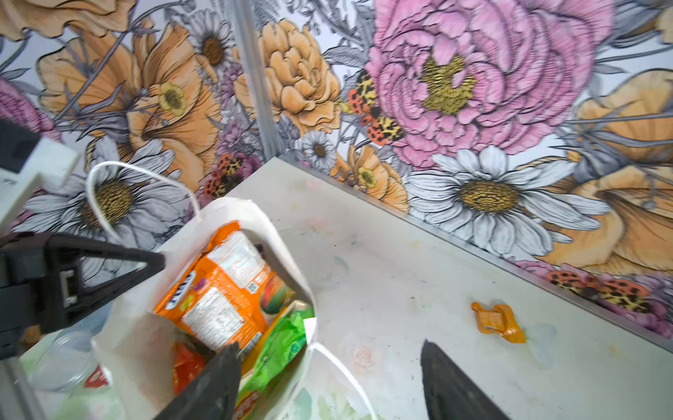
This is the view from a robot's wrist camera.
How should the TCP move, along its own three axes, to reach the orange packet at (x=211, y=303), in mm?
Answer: left by 142, down by 127, forward by 157
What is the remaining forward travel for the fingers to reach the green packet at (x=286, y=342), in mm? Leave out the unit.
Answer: 131
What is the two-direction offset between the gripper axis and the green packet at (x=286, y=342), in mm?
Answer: left by 50, down by 160
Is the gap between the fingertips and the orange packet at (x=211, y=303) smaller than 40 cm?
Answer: Yes.
